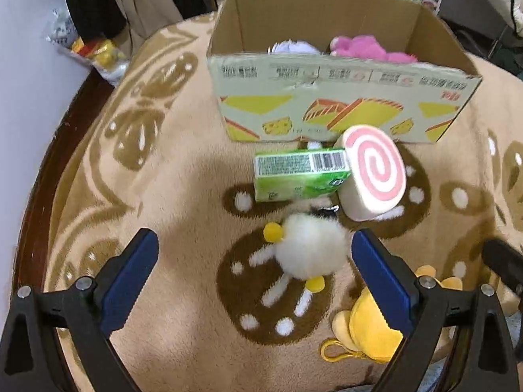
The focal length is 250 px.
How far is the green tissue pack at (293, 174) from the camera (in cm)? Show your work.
Physical span ≈ 7.6 cm
Endpoints: (253, 178), (350, 170)
Span in pixels = √((350 − 253)² + (178 − 170)²) = 97 px
Distance = focal length × physical span / span in pixels = 250 × 7.6 / 97 = 19.6 cm
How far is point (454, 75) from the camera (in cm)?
14.1
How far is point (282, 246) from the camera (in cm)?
18.1
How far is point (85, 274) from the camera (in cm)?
21.5
